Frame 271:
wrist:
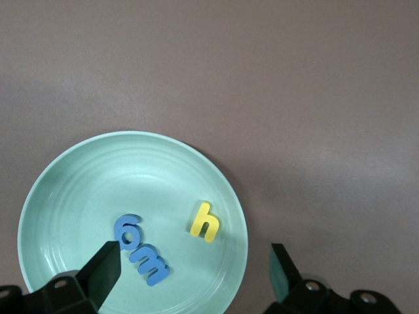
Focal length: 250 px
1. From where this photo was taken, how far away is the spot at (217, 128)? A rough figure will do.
About 0.24m
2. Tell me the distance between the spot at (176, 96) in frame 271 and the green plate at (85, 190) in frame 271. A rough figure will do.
About 0.12m
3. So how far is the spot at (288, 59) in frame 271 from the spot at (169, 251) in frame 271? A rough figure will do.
About 0.22m
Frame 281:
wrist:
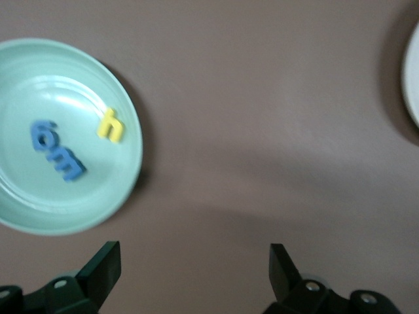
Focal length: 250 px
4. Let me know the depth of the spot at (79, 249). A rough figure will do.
About 0.30m
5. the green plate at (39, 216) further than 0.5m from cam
No
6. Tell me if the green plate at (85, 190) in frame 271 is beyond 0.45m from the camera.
No
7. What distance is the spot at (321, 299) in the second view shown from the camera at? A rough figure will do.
About 0.10m
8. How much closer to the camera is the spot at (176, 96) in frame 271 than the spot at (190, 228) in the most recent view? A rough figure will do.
0.07m
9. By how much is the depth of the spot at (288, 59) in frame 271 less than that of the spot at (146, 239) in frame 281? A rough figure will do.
0.06m
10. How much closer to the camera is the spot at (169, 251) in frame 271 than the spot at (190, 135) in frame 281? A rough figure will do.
0.05m
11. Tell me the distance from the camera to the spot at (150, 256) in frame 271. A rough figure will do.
About 0.24m
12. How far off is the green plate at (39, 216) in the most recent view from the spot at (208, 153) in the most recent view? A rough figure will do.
About 0.20m
